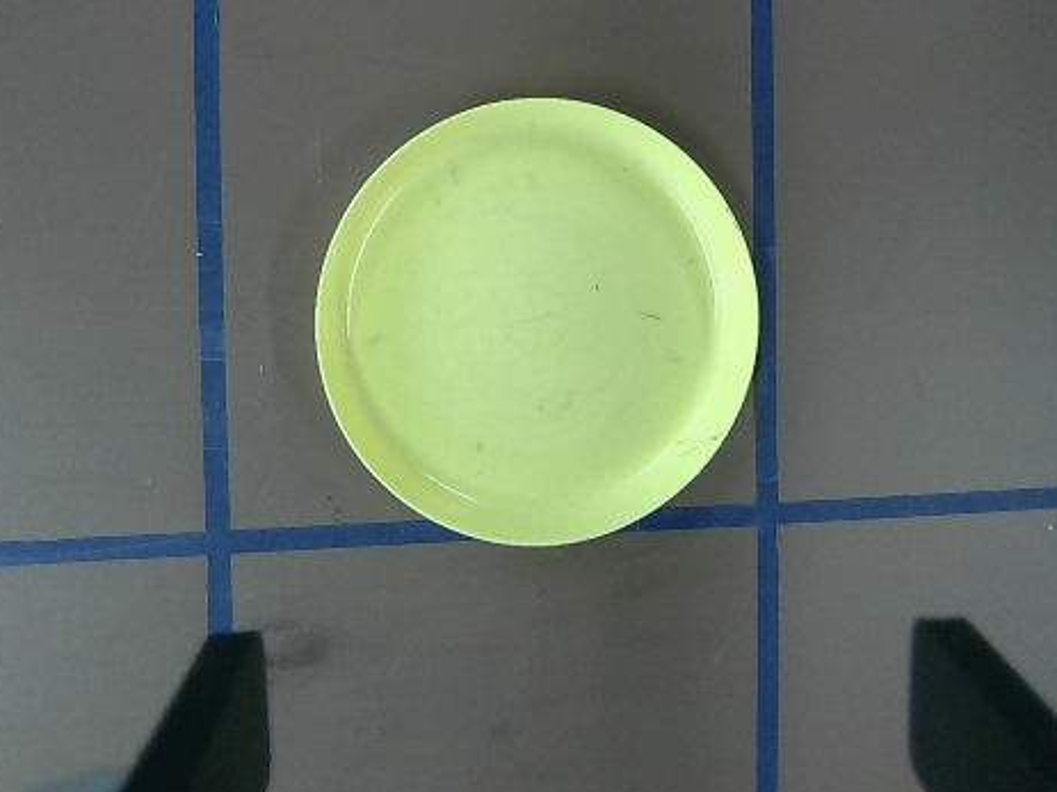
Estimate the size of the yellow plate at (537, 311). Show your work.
Real span ≈ 18.6 cm
Opposite edges: (536, 99), (536, 544)
Apparent span = 544 − 99 = 445 px
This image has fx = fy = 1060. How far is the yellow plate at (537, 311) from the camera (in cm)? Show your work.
Distance from the camera = focal length × real span ÷ apparent span = 1060 × 18.6 ÷ 445 = 44.3 cm
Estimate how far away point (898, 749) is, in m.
0.483
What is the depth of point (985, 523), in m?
0.484
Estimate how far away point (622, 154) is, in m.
0.445
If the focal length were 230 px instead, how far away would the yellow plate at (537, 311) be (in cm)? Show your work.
Distance from the camera = focal length × real span ÷ apparent span = 230 × 18.6 ÷ 445 = 9.6 cm
